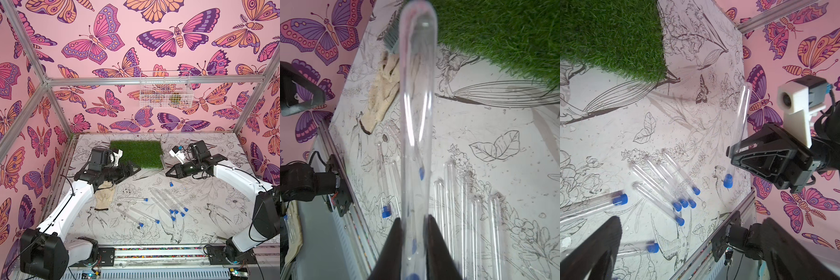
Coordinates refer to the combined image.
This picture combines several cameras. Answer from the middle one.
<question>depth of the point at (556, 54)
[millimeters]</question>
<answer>167 millimeters.</answer>
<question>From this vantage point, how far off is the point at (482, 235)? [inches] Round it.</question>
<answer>9 inches.</answer>
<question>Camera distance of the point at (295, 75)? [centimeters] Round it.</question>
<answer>19 centimeters.</answer>
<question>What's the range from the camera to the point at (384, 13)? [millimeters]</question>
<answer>449 millimeters.</answer>
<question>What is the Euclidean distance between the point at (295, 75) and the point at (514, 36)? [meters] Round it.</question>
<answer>0.27 meters.</answer>
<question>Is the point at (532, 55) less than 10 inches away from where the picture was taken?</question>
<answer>Yep.</answer>
